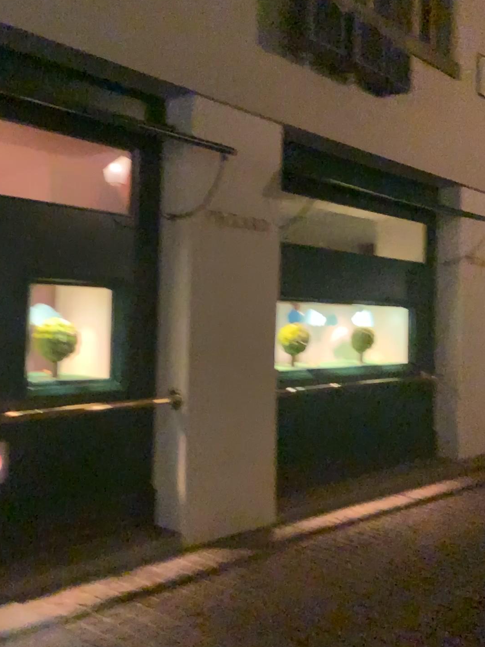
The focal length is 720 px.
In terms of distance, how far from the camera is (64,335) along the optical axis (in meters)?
4.73

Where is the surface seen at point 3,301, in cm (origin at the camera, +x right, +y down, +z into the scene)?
(-141, -13, 429)

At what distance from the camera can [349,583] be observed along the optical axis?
448 cm

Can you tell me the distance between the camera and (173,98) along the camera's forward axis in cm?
468

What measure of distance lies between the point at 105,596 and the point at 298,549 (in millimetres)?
1511

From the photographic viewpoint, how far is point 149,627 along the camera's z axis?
147 inches

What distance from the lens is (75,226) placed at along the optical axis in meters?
4.67

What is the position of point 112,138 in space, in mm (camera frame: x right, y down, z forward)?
(-842, -1196, 4644)

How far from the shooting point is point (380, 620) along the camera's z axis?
3.98m

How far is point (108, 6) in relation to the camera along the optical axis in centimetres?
435

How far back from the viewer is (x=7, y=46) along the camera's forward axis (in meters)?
3.96

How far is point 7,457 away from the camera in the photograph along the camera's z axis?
14.3 feet

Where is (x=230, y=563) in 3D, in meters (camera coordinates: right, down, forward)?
(-0.07, 1.53, 4.72)
